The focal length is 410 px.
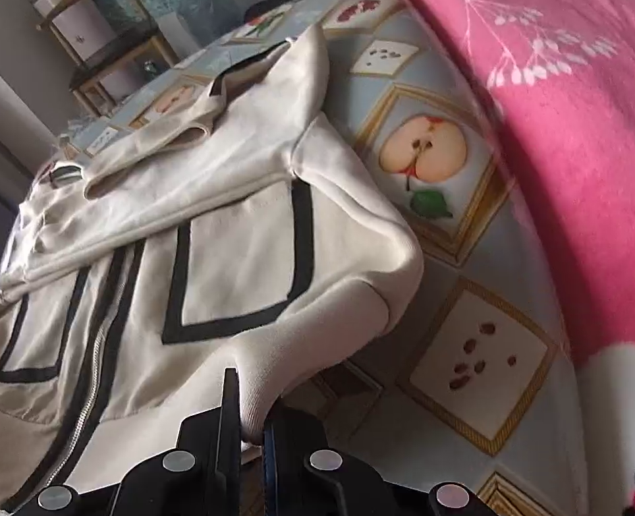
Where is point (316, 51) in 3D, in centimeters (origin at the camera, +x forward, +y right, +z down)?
(37.1, 0.5, -20.8)

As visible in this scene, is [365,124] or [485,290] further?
[365,124]

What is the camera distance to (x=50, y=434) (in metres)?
0.242

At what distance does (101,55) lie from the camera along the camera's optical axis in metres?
1.276

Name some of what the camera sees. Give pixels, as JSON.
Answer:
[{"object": "pink flowered blanket", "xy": [605, 80]}]

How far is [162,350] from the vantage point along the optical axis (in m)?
0.264

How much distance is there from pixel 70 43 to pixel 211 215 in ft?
5.780

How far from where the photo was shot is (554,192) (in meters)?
0.242

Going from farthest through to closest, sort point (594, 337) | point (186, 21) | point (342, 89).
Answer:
point (186, 21) > point (342, 89) > point (594, 337)

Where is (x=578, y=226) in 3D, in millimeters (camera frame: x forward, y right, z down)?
(220, 168, -22)

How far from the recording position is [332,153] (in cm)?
28.4

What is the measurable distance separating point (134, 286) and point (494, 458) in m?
0.295

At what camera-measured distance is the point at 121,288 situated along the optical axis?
0.324m

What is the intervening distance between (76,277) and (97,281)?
0.041 metres

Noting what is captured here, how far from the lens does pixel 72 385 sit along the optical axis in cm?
26.5

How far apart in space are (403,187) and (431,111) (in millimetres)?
80

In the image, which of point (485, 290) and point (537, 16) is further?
point (537, 16)

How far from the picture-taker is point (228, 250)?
30.6 cm
